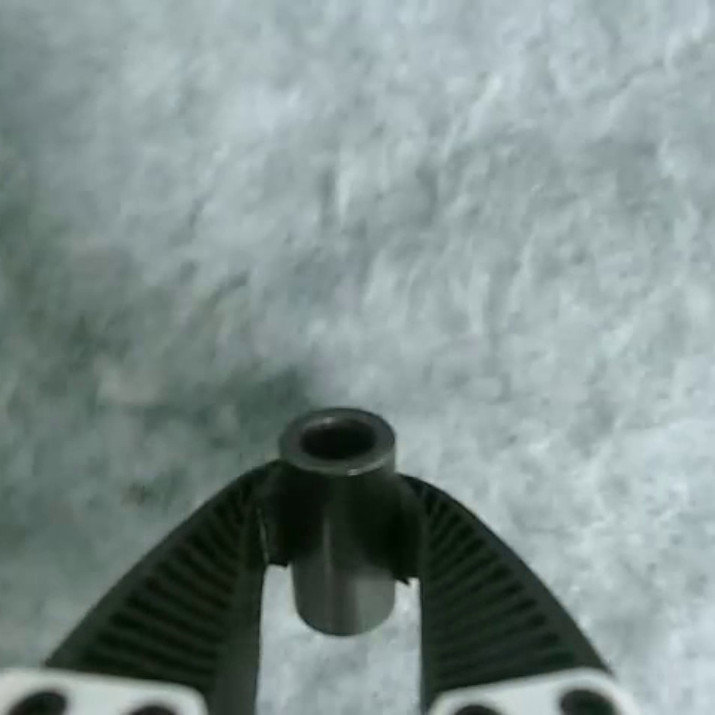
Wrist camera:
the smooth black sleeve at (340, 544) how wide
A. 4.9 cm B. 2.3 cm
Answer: B
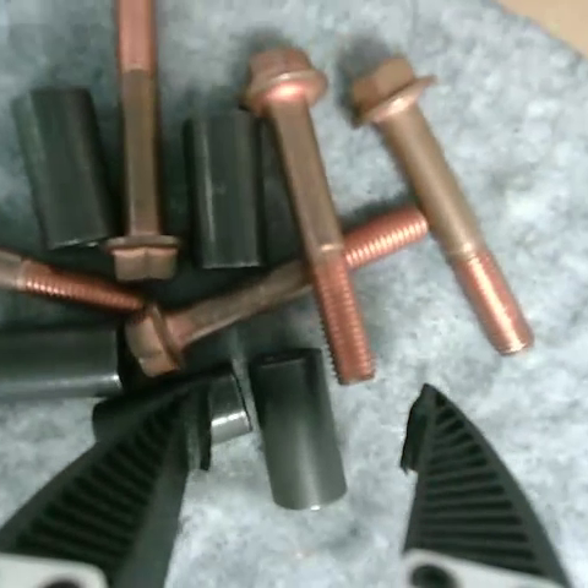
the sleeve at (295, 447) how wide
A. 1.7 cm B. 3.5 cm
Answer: A
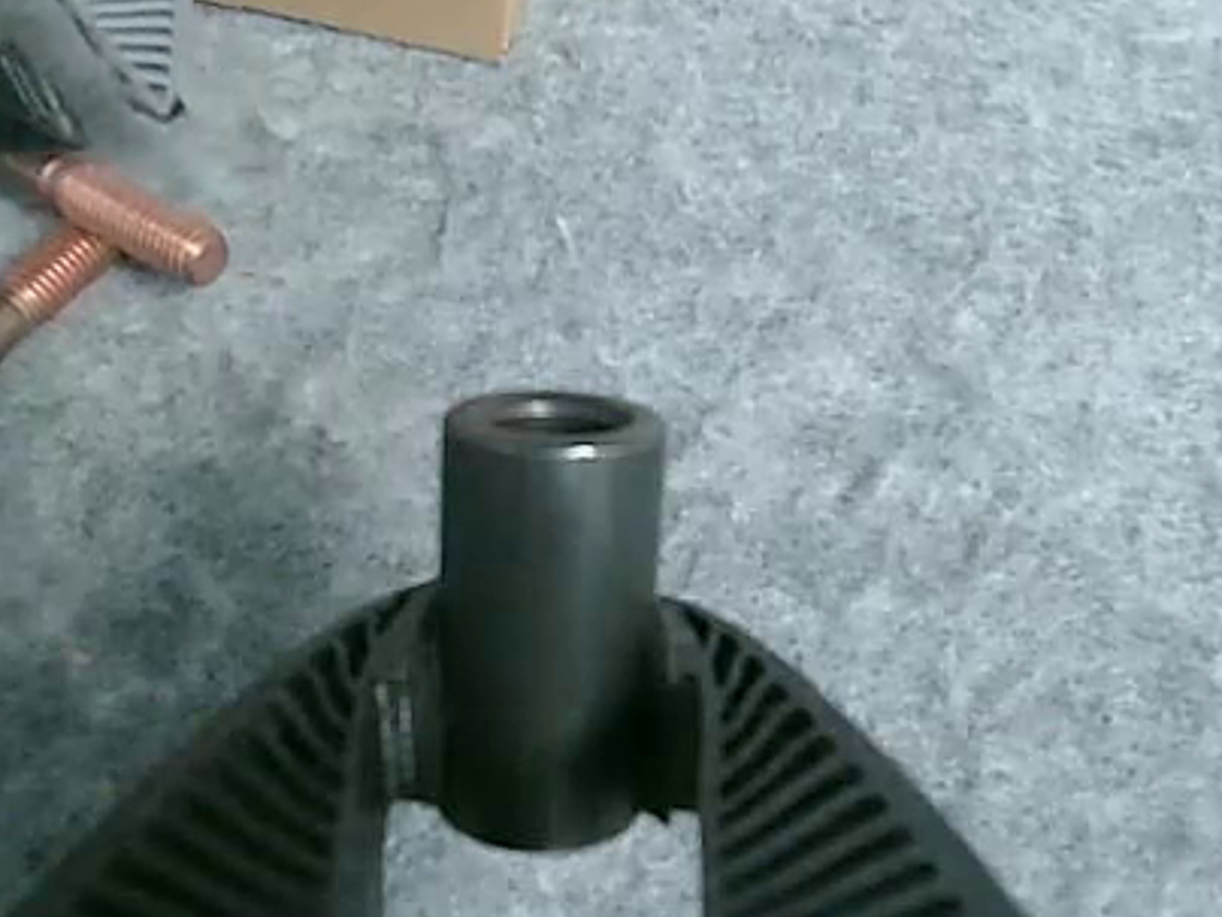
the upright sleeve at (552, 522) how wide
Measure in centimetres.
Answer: 1.8 cm
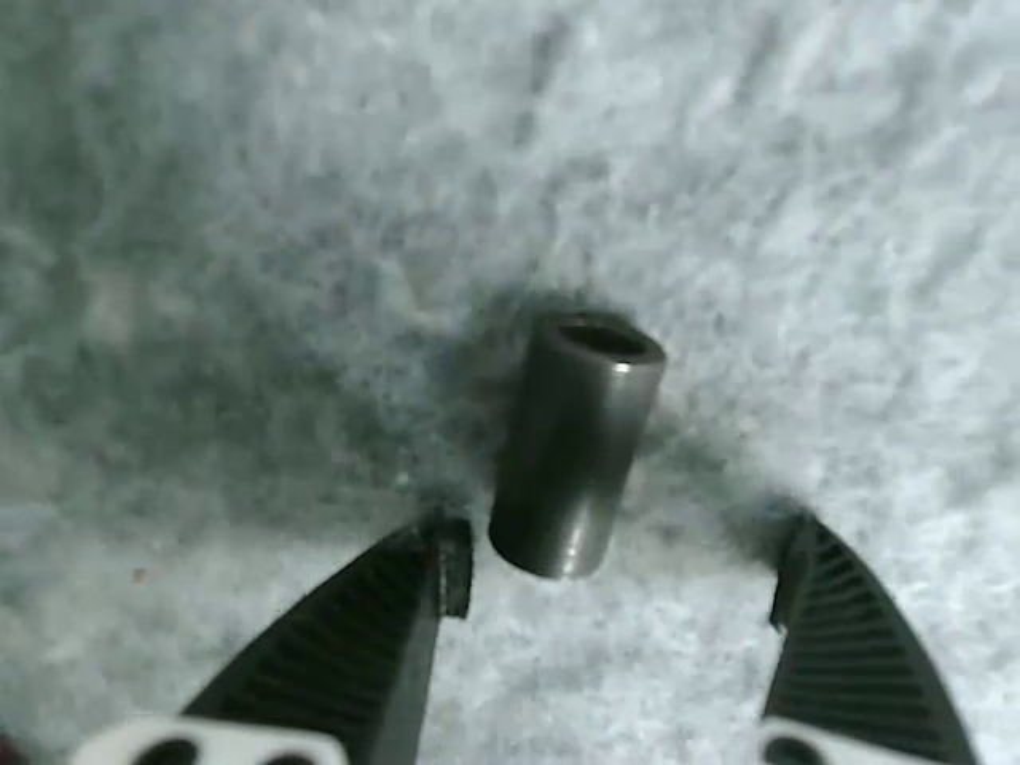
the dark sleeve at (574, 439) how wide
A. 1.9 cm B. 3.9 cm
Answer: A
